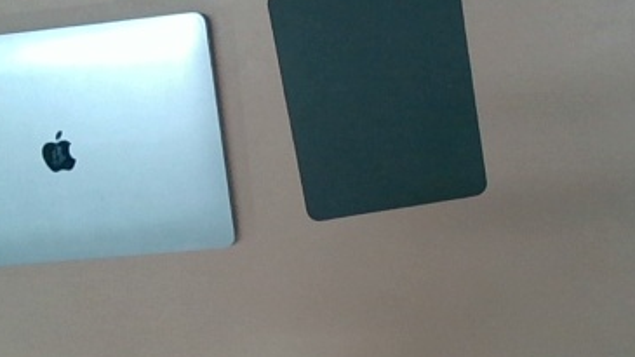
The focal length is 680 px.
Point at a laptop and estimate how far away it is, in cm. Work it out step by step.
Pixel: (61, 141)
Endpoints: (42, 30), (68, 258)
Size in pixels = √((68 - 42)² + (258 - 30)²) = 229 px
True size ≈ 21.2 cm
Distance from the camera = focal length × true size / size in pixels = 680 × 21.2 / 229 = 63.0 cm
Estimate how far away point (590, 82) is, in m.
0.587
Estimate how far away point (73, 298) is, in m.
0.651
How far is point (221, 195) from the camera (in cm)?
61.4
